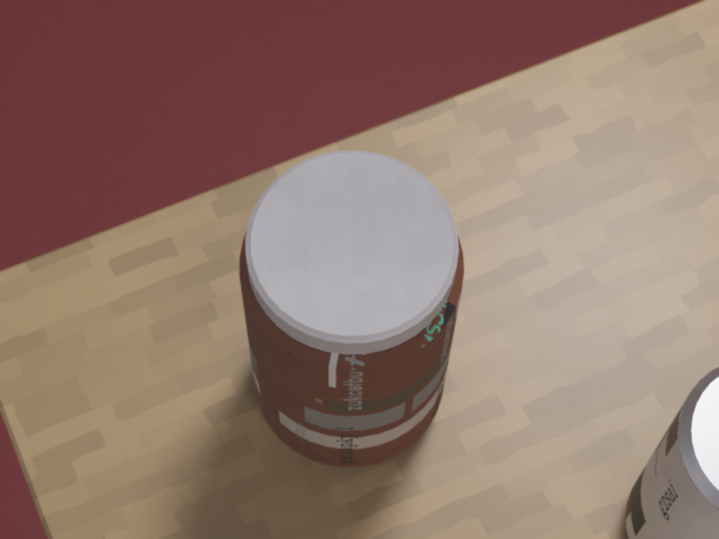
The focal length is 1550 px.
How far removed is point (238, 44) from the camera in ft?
5.734

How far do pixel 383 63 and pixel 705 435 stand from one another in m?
1.218

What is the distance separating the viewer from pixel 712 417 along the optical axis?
1.852 feet

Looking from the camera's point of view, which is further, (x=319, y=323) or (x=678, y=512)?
(x=678, y=512)

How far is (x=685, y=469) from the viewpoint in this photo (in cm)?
56.1

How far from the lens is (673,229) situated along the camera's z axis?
73.2 centimetres

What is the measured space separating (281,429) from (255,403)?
0.109 feet

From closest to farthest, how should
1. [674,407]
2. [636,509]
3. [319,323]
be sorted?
1. [319,323]
2. [636,509]
3. [674,407]

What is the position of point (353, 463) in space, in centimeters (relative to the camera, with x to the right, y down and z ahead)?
(-0.2, 8.4, 67.1)

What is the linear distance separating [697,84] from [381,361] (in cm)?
28.4

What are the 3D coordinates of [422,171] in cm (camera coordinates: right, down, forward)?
(3.0, -4.7, 74.3)

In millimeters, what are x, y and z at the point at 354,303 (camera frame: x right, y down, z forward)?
(-2, 12, 555)

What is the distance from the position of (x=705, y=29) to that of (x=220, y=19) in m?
1.051

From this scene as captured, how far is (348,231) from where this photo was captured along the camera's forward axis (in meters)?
0.567

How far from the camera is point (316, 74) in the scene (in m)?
1.733

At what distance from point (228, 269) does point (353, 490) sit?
0.396 ft

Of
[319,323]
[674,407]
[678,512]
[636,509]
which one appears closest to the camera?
[319,323]

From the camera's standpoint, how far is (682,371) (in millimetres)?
702

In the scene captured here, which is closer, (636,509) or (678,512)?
(678,512)

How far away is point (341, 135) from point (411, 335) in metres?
1.153

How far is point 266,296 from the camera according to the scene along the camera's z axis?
0.557 metres

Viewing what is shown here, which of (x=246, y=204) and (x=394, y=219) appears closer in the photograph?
(x=394, y=219)

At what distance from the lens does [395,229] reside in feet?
1.862
